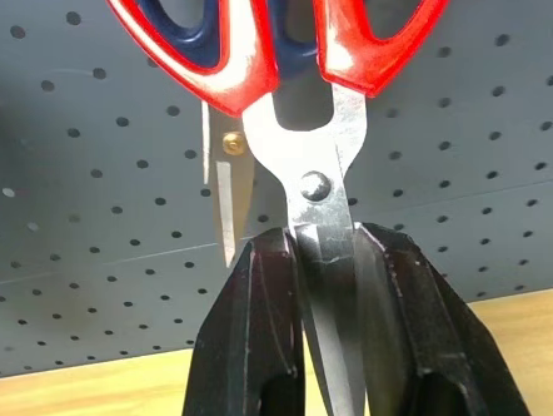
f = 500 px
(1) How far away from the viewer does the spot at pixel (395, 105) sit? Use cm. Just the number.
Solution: 22
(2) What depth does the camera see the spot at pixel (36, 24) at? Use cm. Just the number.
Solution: 19
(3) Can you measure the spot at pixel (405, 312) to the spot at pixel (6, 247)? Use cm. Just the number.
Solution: 26
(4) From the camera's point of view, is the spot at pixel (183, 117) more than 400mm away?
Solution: No.
